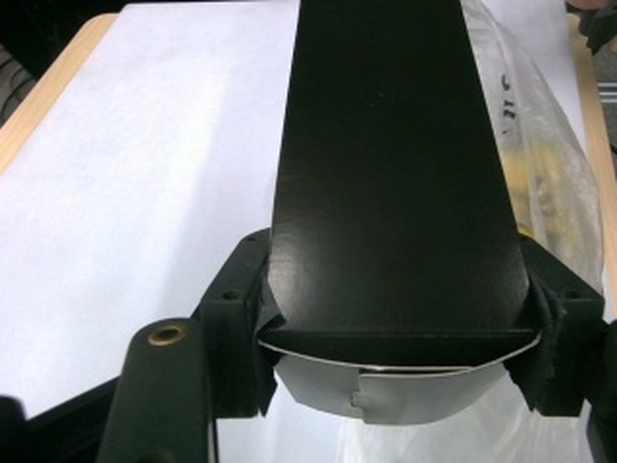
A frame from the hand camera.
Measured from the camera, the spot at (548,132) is 24.6 centimeters away.
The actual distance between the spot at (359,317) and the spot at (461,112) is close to 6.9 centimeters.
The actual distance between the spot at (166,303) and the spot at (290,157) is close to 22.6 centimeters.
